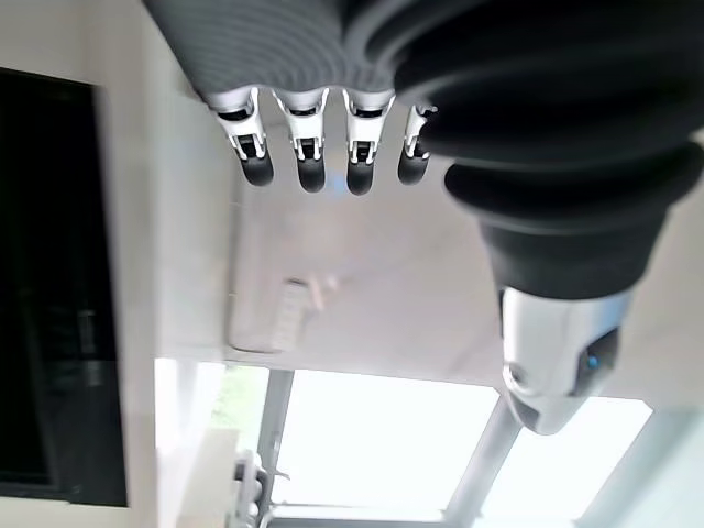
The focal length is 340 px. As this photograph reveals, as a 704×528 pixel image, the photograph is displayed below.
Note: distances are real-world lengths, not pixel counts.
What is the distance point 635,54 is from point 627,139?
0.020 m

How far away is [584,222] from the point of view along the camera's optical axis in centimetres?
10.7

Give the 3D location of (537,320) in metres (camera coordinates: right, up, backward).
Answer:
(0.080, -0.016, -0.154)

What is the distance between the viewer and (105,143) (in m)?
0.274

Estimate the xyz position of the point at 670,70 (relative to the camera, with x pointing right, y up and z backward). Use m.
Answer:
(0.074, 0.051, -0.080)

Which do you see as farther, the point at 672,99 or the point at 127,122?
the point at 127,122

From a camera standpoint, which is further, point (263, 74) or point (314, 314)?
point (314, 314)

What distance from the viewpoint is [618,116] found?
0.088 meters

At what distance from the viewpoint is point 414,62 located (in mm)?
100

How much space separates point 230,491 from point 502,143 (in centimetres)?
92.0

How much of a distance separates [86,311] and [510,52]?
15.42 inches

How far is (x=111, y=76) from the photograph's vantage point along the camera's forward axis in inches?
10.22

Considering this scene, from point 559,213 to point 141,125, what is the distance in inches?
11.76

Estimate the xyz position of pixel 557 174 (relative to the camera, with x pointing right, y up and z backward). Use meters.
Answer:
(0.059, 0.033, -0.102)

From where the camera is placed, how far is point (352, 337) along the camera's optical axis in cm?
92.9

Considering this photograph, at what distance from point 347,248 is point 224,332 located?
0.360 m

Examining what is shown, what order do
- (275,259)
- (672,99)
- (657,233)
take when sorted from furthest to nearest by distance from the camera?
(275,259), (657,233), (672,99)

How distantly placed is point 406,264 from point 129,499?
26.45 inches

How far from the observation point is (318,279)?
33.55 inches

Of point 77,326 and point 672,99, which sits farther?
point 77,326

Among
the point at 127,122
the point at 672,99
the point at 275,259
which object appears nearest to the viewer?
the point at 672,99

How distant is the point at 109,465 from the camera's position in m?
0.397

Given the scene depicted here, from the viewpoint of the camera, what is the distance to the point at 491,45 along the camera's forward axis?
0.284 ft
